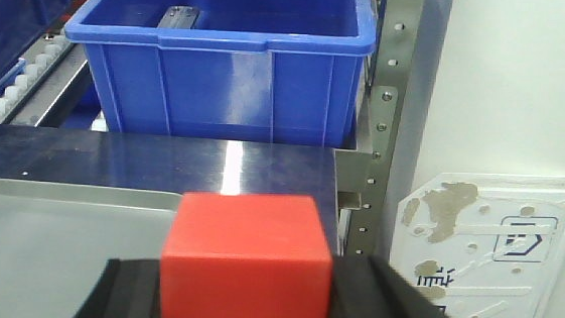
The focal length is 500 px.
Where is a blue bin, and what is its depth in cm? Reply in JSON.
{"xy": [266, 69], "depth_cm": 55.9}
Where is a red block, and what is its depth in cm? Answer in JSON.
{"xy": [246, 268], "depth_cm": 9.4}
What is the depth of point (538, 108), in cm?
76.3
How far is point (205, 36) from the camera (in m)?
0.54
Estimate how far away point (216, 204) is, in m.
0.11
